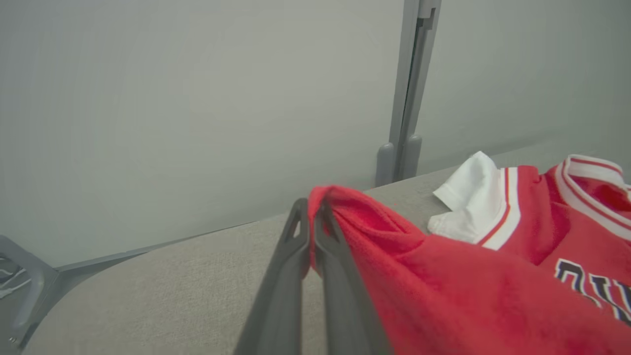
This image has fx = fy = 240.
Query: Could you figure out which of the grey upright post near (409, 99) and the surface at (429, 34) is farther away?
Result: The grey upright post near (409, 99), it's more distant.
